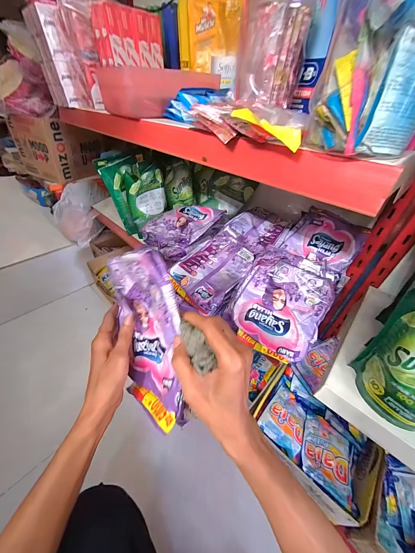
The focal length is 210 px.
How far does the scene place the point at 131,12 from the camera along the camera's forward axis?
434mm

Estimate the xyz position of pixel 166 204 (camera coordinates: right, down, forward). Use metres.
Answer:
(-0.123, -0.213, 0.638)

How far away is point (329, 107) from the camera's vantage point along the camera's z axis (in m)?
0.186

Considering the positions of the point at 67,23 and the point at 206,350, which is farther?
the point at 67,23

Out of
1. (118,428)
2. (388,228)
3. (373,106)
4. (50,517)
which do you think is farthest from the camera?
(118,428)

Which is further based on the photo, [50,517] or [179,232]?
[179,232]

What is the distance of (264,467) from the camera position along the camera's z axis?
0.197 meters

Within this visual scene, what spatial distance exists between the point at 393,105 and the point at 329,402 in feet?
1.253

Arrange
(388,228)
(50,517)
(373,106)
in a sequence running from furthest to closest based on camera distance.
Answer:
(388,228) → (50,517) → (373,106)

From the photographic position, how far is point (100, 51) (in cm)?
46.0

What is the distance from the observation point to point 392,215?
419mm

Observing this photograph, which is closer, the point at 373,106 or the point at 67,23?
the point at 373,106

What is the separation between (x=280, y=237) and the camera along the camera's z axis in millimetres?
518

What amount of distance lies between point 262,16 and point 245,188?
12.35 inches

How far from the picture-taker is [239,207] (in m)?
0.633

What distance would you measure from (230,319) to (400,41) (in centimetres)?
35.0

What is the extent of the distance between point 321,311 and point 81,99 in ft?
2.528

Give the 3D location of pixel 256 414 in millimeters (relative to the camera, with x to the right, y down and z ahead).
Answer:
(111, 313, 488)

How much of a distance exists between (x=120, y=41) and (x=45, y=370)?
1174 millimetres

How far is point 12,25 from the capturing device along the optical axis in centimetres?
61.5

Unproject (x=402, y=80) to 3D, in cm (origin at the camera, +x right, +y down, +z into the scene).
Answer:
(14.3, -14.4, 15.7)

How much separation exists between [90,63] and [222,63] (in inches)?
11.80

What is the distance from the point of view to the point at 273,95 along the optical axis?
360mm
